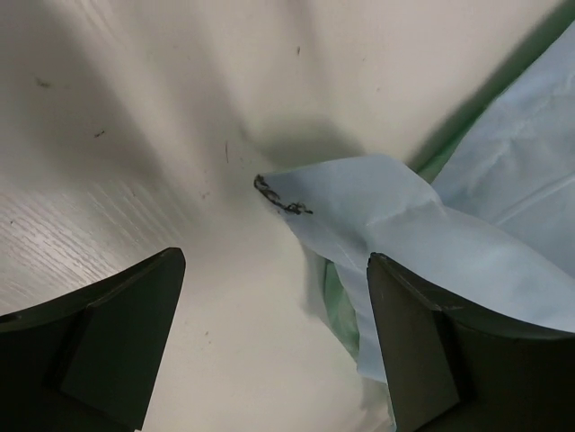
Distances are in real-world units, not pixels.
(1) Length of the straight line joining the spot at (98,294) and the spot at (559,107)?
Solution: 11.7 inches
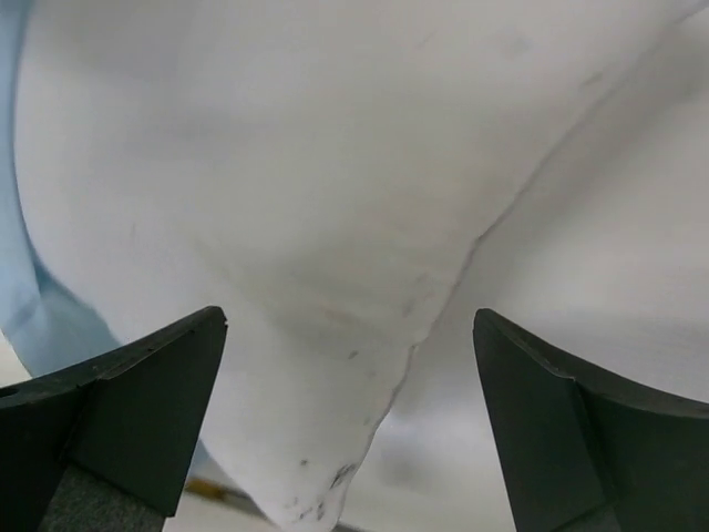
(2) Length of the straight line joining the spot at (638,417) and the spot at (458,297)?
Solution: 9.9 inches
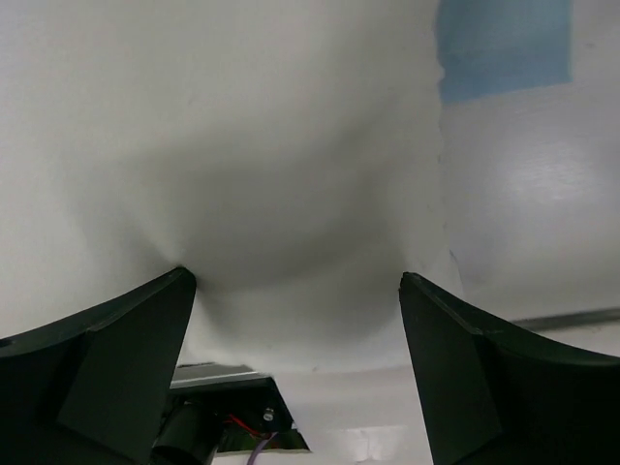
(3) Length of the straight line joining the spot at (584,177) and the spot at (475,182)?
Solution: 2.7 inches
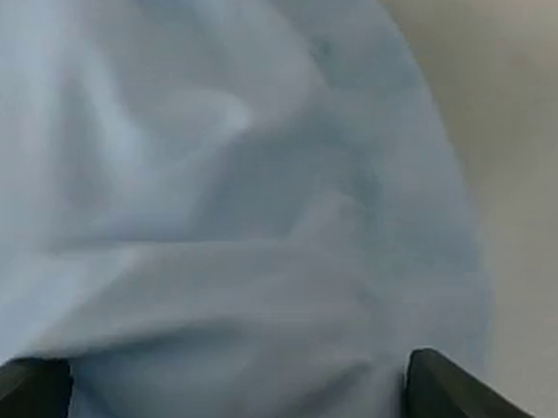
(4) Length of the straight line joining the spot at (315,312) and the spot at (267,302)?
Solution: 0.4 inches
